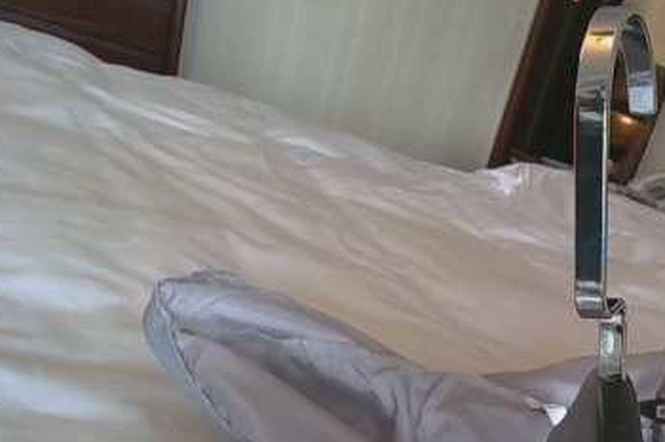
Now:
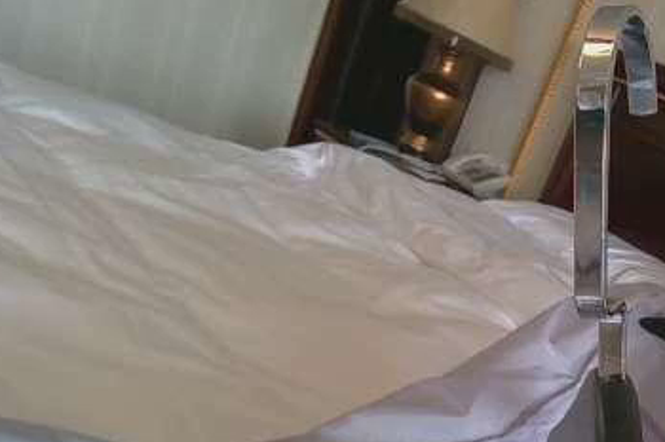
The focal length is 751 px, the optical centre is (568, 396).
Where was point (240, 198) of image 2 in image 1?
[451, 205]
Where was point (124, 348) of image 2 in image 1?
[367, 304]
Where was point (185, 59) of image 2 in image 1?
[400, 107]
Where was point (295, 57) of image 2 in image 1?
[493, 98]
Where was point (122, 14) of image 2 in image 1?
[351, 71]
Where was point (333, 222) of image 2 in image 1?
[531, 226]
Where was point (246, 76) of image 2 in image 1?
[450, 118]
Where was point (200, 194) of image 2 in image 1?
[419, 201]
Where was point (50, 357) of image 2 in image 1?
[314, 306]
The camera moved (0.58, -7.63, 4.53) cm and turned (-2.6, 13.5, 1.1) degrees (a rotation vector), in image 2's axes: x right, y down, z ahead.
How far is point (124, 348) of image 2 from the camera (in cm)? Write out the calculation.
In image 1: (367, 304)
Lens distortion: small
Without the rotation = (367, 304) rotated by (2.6, -13.5, -1.1) degrees = (156, 264)
Disparity in y = 264 - 348 = -84 px
Pixels from centre = 264 - 396 = -132 px
Depth = (focal length * move down - pixels from centre * move ahead) / disparity = (751 * (-7.63) - (-132) * 4.53) / (-84) = (-5730.13 - (-597.96)) / (-84) = -5132.17 / (-84) = 61.1 cm
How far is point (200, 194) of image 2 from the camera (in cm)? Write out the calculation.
In image 1: (419, 201)
Lens distortion: small
Without the rotation = (419, 201) rotated by (2.6, -13.5, -1.1) degrees = (214, 152)
Disparity in y = 152 - 194 = -42 px
Pixels from centre = 152 - 396 = -244 px
Depth = (focal length * move down - pixels from centre * move ahead) / disparity = (751 * (-7.63) - (-244) * 4.53) / (-42) = (-5730.13 - (-1105.32)) / (-42) = -4624.81 / (-42) = 110.1 cm
